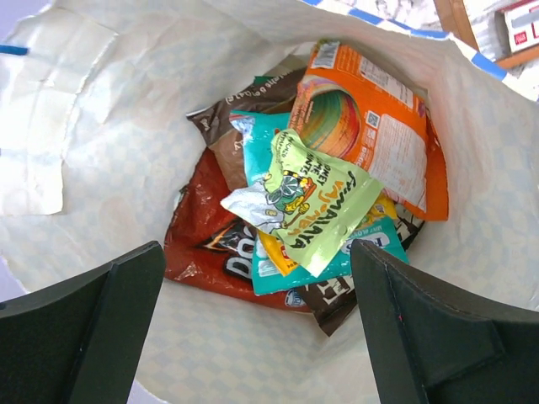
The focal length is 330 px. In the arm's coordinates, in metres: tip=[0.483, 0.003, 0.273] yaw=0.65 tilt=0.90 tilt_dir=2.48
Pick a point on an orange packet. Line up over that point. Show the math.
Orange packet: pixel (354, 114)
Going straight down, the gripper lands at: (303, 229)
Error right in the image ≈ 0.036 m
Error up in the image ≈ 0.088 m
Image right, in the arm's axes = (cos(yaw), sin(yaw)) = (cos(0.65), sin(0.65)) = (0.796, 0.605)
Image up, in the arm's axes = (-sin(yaw), cos(yaw)) = (-0.605, 0.796)
Move = error right × image right + error up × image up = 0.036 × (0.796, 0.605) + 0.088 × (-0.605, 0.796) = (-0.025, 0.092) m
Goal = tip + move = (0.483, 0.003) + (-0.025, 0.092) = (0.458, 0.095) m
Length of the move = √((-0.025)² + 0.092²) = 0.095 m
Lined up before moving (within 0.02 m)? 0.095 ≥ 0.02, so no
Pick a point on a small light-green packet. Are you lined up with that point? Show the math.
Small light-green packet: pixel (313, 197)
Going straight down, the gripper lands at: (303, 229)
Error right in the image ≈ 0.009 m
Error up in the image ≈ 0.023 m
Image right, in the arm's axes = (cos(yaw), sin(yaw)) = (cos(0.65), sin(0.65)) = (0.796, 0.605)
Image up, in the arm's axes = (-sin(yaw), cos(yaw)) = (-0.605, 0.796)
Move = error right × image right + error up × image up = 0.009 × (0.796, 0.605) + 0.023 × (-0.605, 0.796) = (-0.007, 0.024) m
Goal = tip + move = (0.483, 0.003) + (-0.007, 0.024) = (0.476, 0.027) m
Length of the move = √((-0.007)² + 0.024²) = 0.025 m
Lined up (within 0.02 m)? 0.025 ≥ 0.02, so no
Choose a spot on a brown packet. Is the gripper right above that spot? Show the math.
Brown packet: pixel (272, 97)
Going straight down, the gripper lands at: (303, 229)
Error right in the image ≈ -0.044 m
Error up in the image ≈ 0.122 m
Image right, in the arm's axes = (cos(yaw), sin(yaw)) = (cos(0.65), sin(0.65)) = (0.796, 0.605)
Image up, in the arm's axes = (-sin(yaw), cos(yaw)) = (-0.605, 0.796)
Move = error right × image right + error up × image up = -0.044 × (0.796, 0.605) + 0.122 × (-0.605, 0.796) = (-0.109, 0.070) m
Goal = tip + move = (0.483, 0.003) + (-0.109, 0.070) = (0.374, 0.073) m
Length of the move = √((-0.109)² + 0.070²) = 0.130 m
Lined up (within 0.02 m)? 0.130 ≥ 0.02, so no
